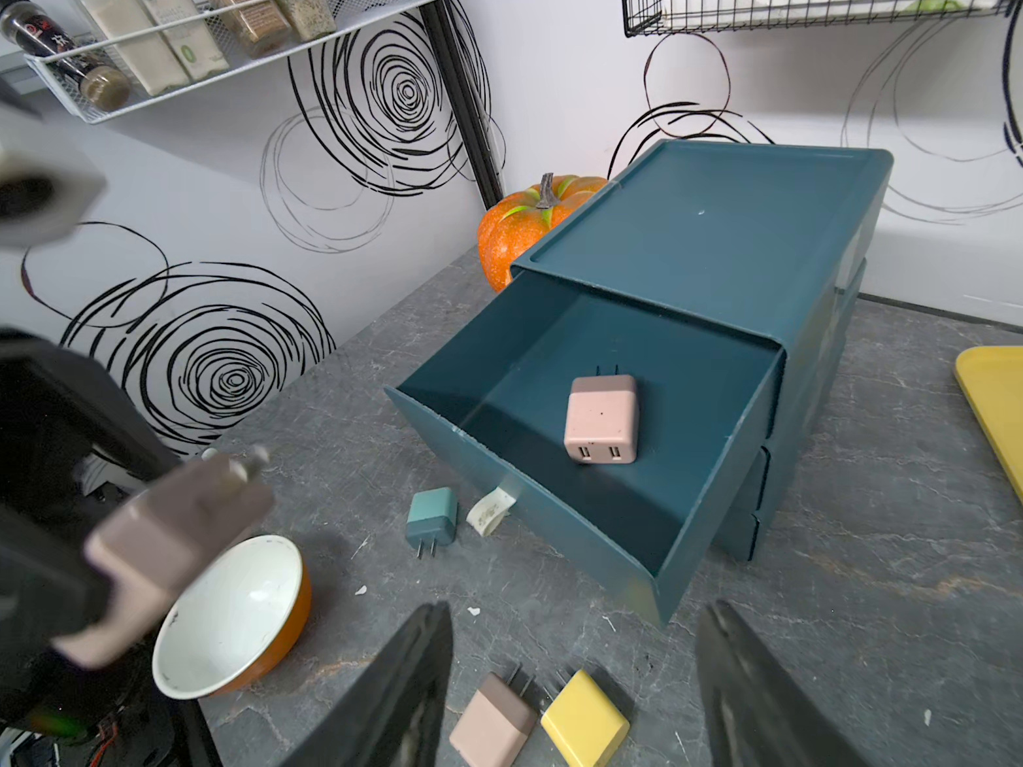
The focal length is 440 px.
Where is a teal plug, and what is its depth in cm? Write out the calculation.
Position in the image: (435, 507)
Opposite edges: (407, 523), (455, 523)
Span in pixels = 455 - 407 = 48 px
Real span: about 4.6 cm
Distance from the camera = focal length * real span / span in pixels = 440 * 4.6 / 48 = 42.2 cm
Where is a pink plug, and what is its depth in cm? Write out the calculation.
Position in the image: (601, 427)
Opposite edges: (601, 376), (601, 463)
Span in pixels = 463 - 376 = 87 px
Real span: about 5.0 cm
Distance from the camera = focal length * real span / span in pixels = 440 * 5.0 / 87 = 25.3 cm
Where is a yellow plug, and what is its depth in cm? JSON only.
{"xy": [583, 724], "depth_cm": 28.4}
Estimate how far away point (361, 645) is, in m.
0.375
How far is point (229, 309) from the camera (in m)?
0.632
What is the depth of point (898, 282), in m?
0.536
